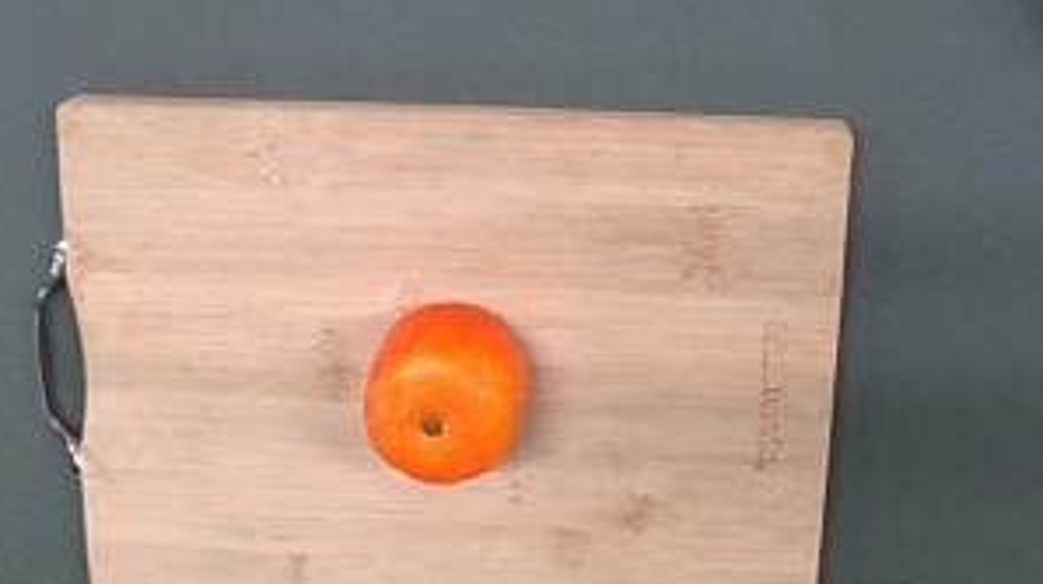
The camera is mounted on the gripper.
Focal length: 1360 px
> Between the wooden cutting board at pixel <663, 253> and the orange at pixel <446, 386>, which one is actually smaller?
The orange
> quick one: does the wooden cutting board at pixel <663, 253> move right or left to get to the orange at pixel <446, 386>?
Left
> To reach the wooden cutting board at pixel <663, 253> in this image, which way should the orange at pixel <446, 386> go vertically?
Up
